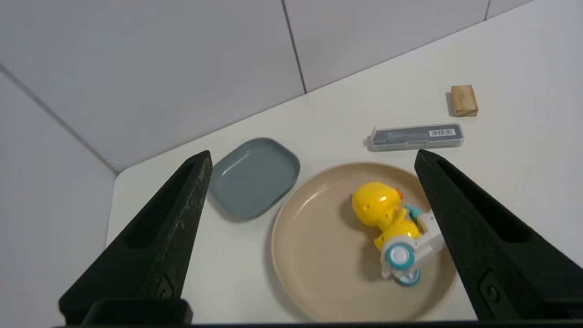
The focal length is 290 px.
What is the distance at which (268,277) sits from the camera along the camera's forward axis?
0.361 metres

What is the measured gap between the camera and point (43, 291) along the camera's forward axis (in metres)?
0.342

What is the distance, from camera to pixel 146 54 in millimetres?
456

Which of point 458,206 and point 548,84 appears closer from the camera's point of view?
point 458,206

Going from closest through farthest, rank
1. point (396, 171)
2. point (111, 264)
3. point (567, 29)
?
point (111, 264) < point (396, 171) < point (567, 29)

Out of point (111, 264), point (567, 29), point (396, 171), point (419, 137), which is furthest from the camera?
point (567, 29)

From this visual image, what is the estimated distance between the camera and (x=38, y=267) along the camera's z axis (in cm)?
35.2

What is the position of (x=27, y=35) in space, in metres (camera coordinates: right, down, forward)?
(-0.356, -0.172, 0.397)

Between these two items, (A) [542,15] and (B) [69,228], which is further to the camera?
(A) [542,15]

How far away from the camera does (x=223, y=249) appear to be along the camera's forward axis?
40.2 centimetres

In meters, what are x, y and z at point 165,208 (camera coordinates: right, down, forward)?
(-0.037, 0.014, 0.088)

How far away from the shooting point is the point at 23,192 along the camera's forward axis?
1.222 ft

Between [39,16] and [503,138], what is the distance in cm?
64.7

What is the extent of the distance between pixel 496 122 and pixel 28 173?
652mm

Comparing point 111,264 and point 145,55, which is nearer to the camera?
point 111,264

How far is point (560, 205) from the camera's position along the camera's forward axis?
1.076ft

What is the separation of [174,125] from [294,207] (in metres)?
0.301

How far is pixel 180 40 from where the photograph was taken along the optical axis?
1.498 feet

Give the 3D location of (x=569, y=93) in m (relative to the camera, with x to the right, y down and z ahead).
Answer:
(0.402, -0.098, 0.417)

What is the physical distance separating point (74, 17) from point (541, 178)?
2.095 ft

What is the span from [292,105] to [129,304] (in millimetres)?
524

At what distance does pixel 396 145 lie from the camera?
430 mm

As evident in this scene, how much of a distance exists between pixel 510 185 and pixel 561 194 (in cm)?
4.8
